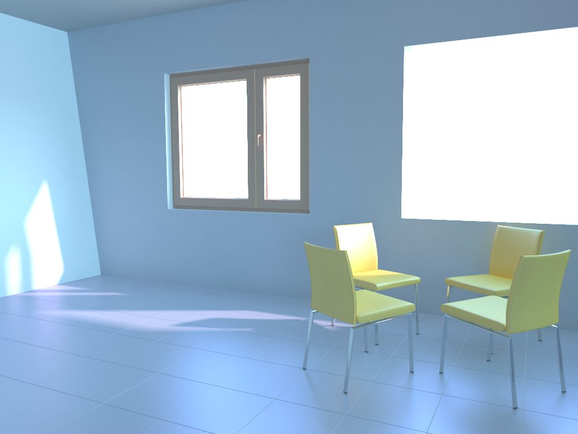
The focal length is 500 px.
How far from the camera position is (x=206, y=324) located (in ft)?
11.6

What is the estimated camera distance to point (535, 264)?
2235mm

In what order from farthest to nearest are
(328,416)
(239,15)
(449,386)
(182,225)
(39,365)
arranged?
(182,225) → (239,15) → (39,365) → (449,386) → (328,416)

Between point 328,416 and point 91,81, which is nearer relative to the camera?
point 328,416

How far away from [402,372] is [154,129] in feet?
10.7

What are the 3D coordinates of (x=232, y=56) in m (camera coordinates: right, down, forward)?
(-0.48, -1.38, 4.31)

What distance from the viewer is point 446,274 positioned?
12.1ft

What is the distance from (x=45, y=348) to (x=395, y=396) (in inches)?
83.2

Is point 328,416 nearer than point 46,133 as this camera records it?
Yes

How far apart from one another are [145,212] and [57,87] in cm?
154

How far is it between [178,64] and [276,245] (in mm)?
1896

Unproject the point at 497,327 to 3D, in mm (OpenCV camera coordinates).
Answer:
(969, 514, 2331)

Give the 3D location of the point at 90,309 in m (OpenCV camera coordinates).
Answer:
(-1.55, 0.73, 3.91)

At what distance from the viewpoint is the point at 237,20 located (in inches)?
168

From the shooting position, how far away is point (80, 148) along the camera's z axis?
5164 millimetres

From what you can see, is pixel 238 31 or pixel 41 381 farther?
pixel 238 31

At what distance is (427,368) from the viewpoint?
2735 millimetres

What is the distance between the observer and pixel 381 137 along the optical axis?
3802mm

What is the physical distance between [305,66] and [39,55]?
267 cm

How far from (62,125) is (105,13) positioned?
1196 mm

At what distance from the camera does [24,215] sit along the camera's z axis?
4.53 m

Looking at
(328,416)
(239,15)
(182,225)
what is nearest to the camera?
(328,416)
